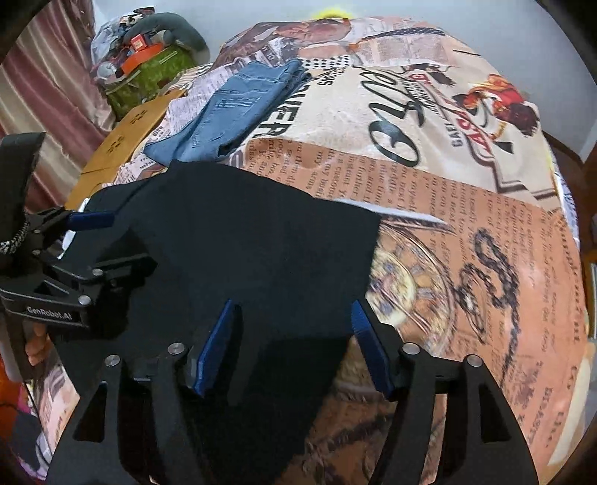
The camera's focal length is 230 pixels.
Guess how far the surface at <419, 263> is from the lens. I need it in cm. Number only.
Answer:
15.7
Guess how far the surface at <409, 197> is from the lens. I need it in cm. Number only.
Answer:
19.5
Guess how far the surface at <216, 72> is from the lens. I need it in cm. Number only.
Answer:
44.4
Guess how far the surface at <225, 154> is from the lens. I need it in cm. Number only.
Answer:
26.8
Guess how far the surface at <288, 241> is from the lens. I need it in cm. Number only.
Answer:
15.4
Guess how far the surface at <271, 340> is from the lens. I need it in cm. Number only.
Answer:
12.0
